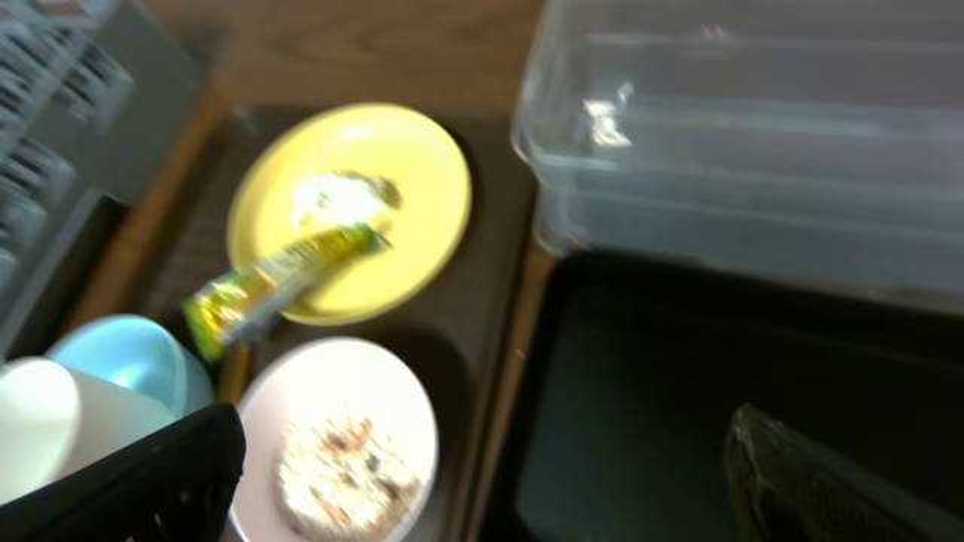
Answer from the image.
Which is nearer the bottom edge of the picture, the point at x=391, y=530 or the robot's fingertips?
The point at x=391, y=530.
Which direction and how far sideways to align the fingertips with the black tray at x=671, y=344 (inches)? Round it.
Right: 5 inches.
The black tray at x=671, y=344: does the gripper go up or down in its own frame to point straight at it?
Down.
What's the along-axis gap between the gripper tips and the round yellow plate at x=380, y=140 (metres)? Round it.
About 0.33 metres.
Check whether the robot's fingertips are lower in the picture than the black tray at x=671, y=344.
Yes.
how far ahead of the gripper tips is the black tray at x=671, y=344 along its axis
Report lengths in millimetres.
About 178 millimetres.
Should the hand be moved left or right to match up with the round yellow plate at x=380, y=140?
Left.
